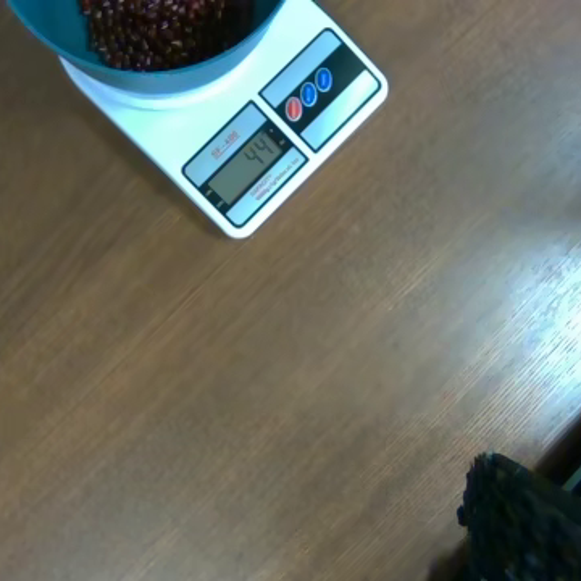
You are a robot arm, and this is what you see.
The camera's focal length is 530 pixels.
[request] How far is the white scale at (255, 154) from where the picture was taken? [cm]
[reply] About 34.9 cm
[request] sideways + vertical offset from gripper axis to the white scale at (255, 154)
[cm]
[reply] Right: 1.6 cm; up: 0.0 cm
